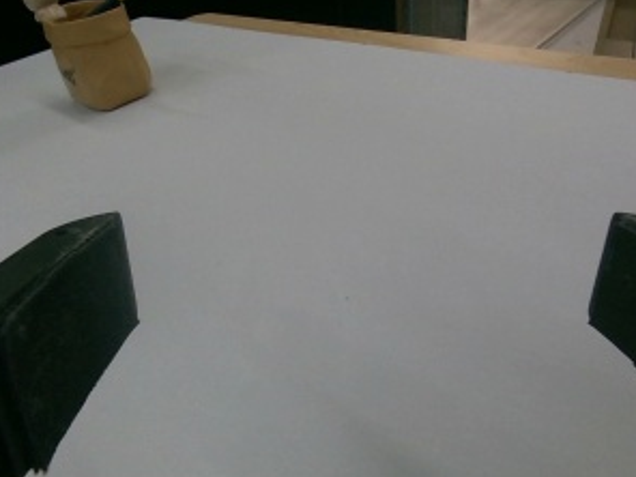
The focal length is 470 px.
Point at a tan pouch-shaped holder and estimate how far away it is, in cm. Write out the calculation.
Location: (97, 54)
Endpoints: (58, 69), (134, 38)
Apparent size = √((134 − 58)² + (69 − 38)²) = 82 px
Real size ≈ 7.1 cm
Depth = focal length × real size / apparent size = 470 × 7.1 / 82 = 40.7 cm
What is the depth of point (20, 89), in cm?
49.6
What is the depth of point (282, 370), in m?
0.185
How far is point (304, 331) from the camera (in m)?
0.198
